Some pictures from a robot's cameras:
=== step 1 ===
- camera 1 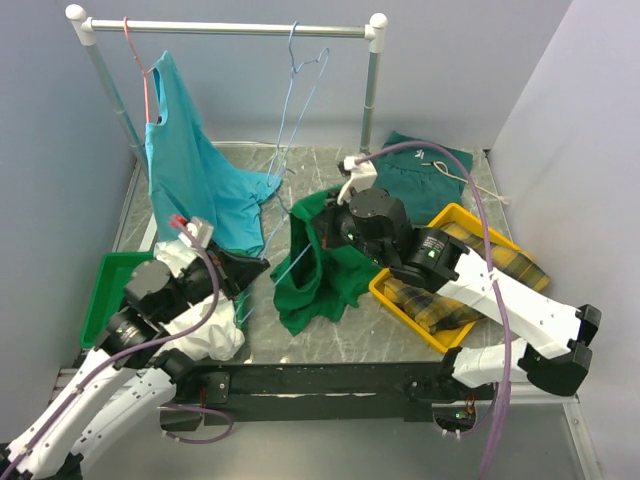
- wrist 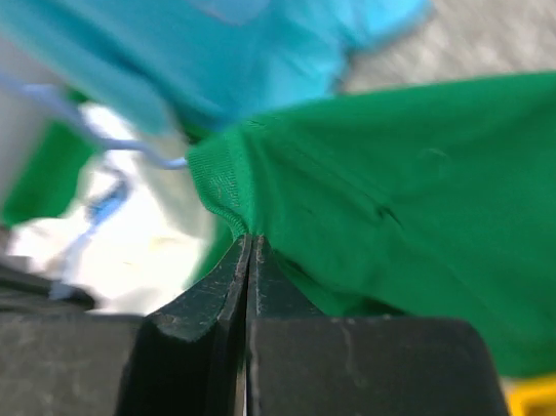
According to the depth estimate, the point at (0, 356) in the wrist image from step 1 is 3.1 cm from the camera.
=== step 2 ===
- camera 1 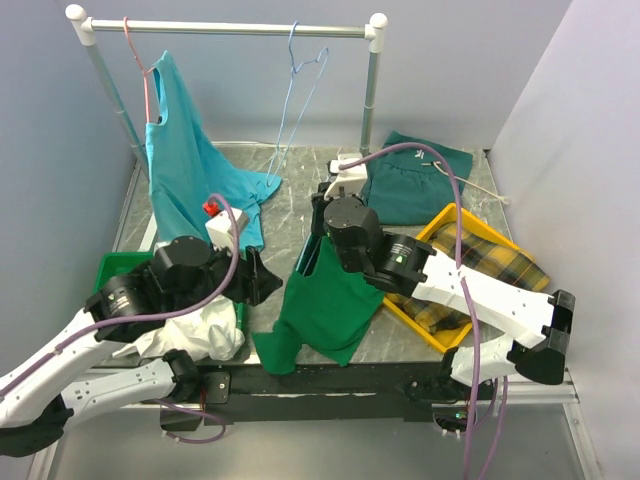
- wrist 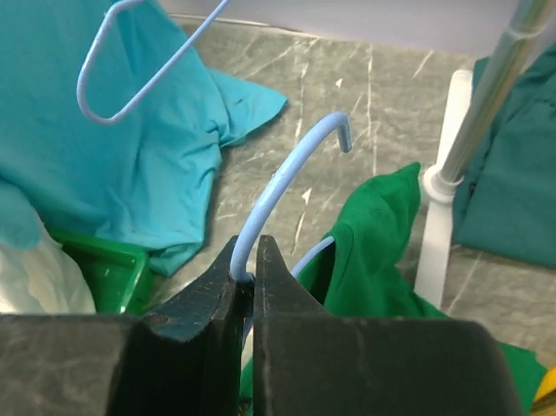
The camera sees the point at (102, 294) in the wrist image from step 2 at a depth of 49.3 cm.
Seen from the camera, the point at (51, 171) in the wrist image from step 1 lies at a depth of 64.2 cm.
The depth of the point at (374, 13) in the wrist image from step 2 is 60.8 cm.
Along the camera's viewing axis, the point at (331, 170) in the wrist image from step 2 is 54.1 cm out.
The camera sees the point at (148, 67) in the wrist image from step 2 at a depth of 60.6 cm.
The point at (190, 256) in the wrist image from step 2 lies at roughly 50.0 cm from the camera.
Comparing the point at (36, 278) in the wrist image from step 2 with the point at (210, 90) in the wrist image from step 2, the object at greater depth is the point at (210, 90) in the wrist image from step 2.
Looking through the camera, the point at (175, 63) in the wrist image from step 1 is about 47.2 cm away.
